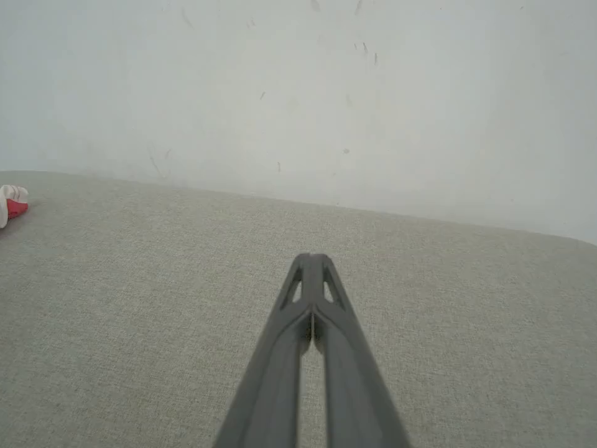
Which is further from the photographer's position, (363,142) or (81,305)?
(363,142)

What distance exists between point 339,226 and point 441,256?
0.13 metres

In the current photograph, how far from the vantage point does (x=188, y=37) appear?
19.35 inches

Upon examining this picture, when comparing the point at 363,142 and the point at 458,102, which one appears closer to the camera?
the point at 458,102

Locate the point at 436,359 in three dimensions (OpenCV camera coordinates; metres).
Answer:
(0.114, 0.112, 0.247)

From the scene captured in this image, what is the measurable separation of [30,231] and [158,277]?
0.625 feet

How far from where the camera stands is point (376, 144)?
536 mm

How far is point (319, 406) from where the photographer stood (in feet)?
0.69

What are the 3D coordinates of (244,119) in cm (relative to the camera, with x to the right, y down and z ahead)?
(-9.7, -18.7, 55.6)

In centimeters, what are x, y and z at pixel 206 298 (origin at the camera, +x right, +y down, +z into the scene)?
(-8.5, 6.9, 28.8)

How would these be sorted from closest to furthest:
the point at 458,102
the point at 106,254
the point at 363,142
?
the point at 106,254
the point at 458,102
the point at 363,142

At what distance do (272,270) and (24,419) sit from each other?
0.21 meters

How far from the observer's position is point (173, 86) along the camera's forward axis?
545 mm

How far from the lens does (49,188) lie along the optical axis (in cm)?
47.0

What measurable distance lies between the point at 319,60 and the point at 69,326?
46.0cm

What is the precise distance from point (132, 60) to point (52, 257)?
1.242 feet

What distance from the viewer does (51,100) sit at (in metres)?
0.61

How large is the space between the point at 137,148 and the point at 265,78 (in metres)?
0.32

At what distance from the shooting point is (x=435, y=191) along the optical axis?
1.862ft

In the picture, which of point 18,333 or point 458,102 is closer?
point 18,333

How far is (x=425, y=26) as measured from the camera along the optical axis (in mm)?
420

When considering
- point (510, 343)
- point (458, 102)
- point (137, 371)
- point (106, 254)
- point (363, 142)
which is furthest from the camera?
point (363, 142)

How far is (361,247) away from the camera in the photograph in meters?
0.37
